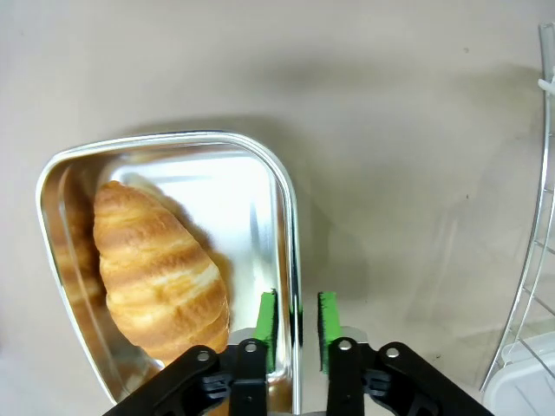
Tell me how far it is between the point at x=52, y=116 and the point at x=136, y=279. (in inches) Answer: 5.0 in
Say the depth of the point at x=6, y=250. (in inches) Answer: 7.9 in
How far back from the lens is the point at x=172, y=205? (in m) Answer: 0.172 m
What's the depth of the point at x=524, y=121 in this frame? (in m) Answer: 0.143 m
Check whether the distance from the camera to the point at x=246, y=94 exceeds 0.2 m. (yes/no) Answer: no
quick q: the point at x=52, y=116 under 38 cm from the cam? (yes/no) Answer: yes
